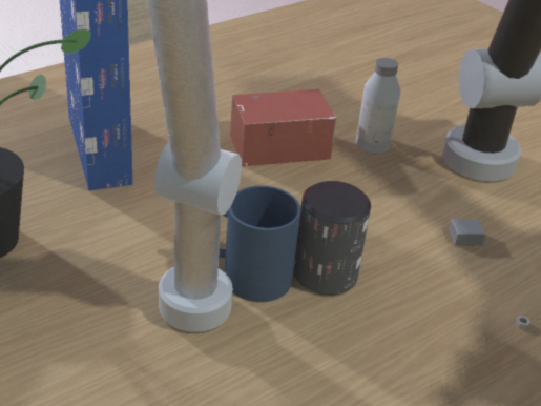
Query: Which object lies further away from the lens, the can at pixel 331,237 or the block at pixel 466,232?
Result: block
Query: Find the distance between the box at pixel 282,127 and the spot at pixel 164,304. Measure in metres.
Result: 0.339
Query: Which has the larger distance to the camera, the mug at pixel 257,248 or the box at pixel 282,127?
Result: box
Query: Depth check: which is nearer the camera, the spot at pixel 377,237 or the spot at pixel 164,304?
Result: spot at pixel 164,304
